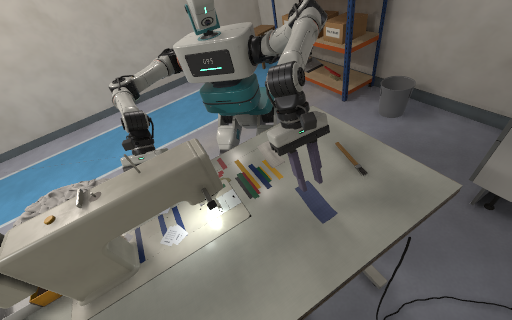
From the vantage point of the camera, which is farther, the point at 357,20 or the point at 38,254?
the point at 357,20

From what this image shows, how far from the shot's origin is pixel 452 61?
162.9 cm

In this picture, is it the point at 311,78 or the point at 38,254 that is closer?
the point at 38,254

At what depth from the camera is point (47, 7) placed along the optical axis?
2339 mm

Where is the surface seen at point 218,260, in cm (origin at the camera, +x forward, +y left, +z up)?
(54.2, 9.1, -24.5)

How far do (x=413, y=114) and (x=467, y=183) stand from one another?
29.26 inches

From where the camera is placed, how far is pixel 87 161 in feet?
7.950

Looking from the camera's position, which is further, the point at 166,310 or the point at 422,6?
the point at 422,6

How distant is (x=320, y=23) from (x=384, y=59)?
1.957m

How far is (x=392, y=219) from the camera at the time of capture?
1.719ft

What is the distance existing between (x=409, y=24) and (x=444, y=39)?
0.289m

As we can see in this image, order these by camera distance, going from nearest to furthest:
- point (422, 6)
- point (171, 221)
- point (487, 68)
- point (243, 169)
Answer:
point (171, 221) → point (243, 169) → point (487, 68) → point (422, 6)

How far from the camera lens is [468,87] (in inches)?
63.89

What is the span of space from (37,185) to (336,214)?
118.72 inches

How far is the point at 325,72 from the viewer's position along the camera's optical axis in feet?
8.228

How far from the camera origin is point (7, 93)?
99.68 inches

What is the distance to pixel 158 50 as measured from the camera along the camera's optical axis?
303.5cm

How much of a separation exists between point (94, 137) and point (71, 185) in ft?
3.306

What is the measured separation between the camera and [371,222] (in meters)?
0.529

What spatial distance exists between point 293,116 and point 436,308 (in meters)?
1.154

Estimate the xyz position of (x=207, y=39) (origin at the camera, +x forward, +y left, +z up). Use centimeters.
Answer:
(87.7, 19.1, 47.5)

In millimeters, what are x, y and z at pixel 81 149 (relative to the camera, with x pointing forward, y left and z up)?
(2640, 2072, 125)

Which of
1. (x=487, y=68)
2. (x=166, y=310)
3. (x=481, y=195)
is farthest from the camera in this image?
(x=487, y=68)
